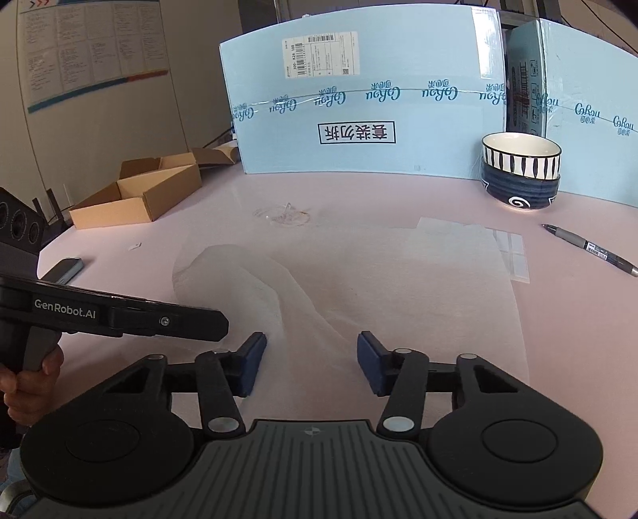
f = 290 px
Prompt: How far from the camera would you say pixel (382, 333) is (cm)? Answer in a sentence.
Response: The range from the camera to pixel (382, 333) is 18.8 cm.

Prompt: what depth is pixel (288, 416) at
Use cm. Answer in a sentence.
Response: The distance from the camera to pixel (288, 416) is 14.5 cm.

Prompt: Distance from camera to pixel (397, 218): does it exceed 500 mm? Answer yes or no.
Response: No

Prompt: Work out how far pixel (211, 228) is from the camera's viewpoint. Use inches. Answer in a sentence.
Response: Pixel (211, 228) has a depth from the camera of 14.6 in.

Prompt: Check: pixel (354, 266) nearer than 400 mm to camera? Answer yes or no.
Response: Yes

